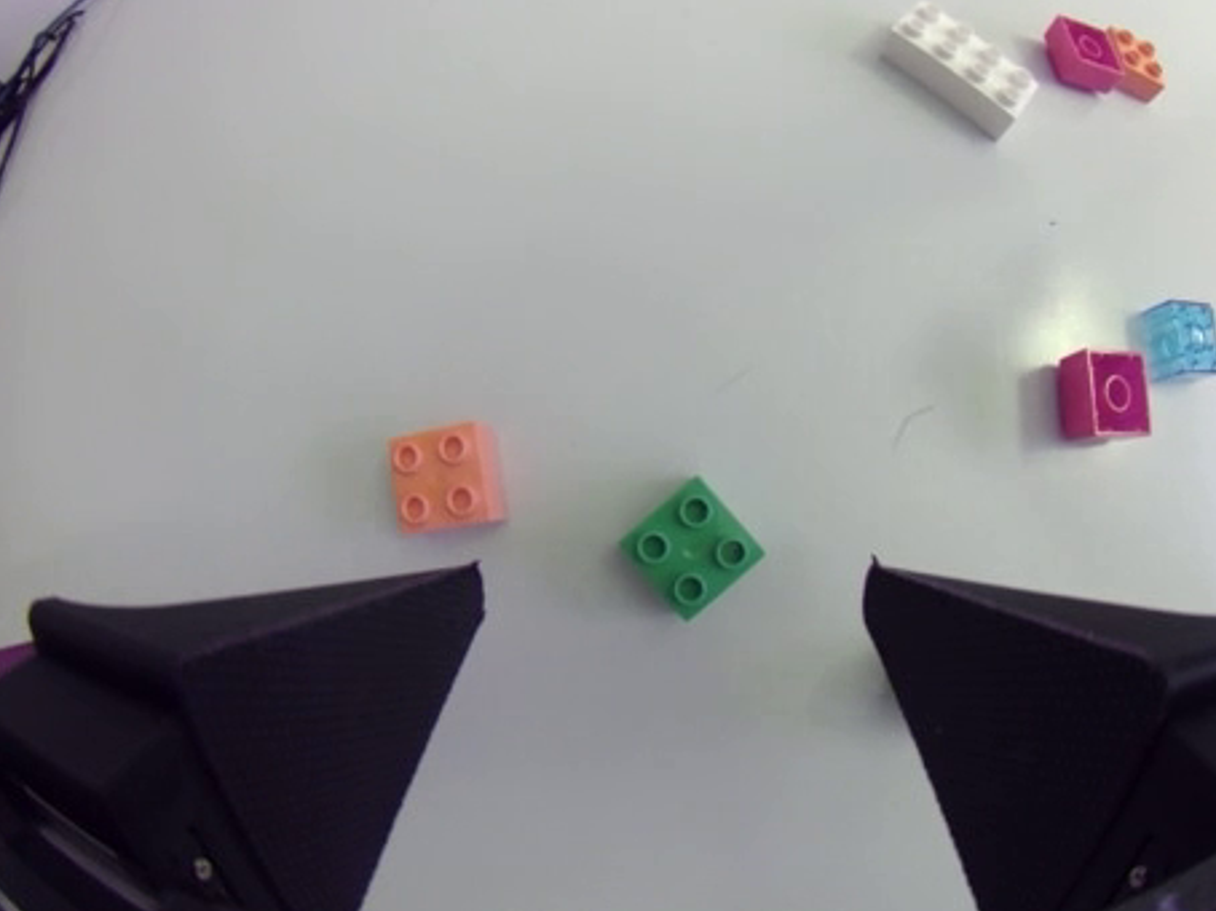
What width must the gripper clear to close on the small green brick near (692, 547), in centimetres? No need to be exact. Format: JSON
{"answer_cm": 3}
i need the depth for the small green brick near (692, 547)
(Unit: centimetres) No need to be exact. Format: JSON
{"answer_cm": 17}
